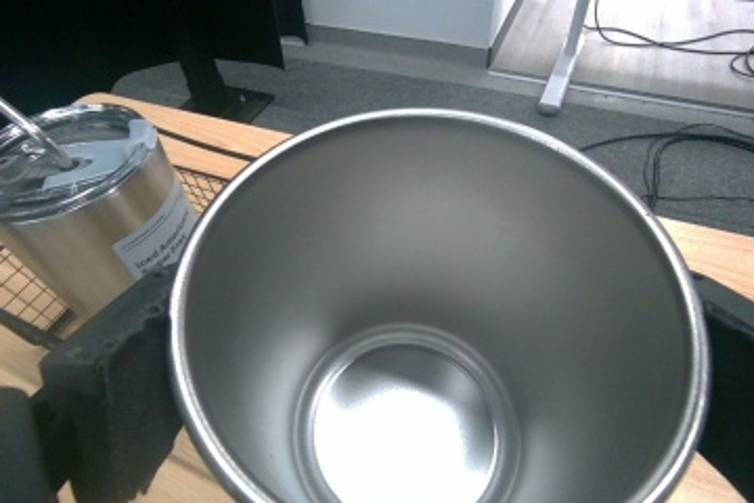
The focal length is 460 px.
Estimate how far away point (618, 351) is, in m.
0.080
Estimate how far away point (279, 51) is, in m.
1.391
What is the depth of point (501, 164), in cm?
9.0
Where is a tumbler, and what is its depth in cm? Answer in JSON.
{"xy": [72, 198], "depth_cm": 19.7}
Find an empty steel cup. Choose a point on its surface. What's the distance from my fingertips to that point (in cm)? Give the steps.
Where the fingertips would meet: pixel (414, 277), depth ≈ 11.2 cm
Empty steel cup: pixel (438, 315), depth ≈ 11.3 cm
Ahead = object depth - fingertip depth = 11.3 - 11.2 = 0.1 cm
Right of the fingertips ≈ 0.6 cm
Down from the fingertips ≈ 0.9 cm
Total distance = √(ahead² + right² + down²) = √(0.1² + 0.6² + 0.9²) = 1.1 cm
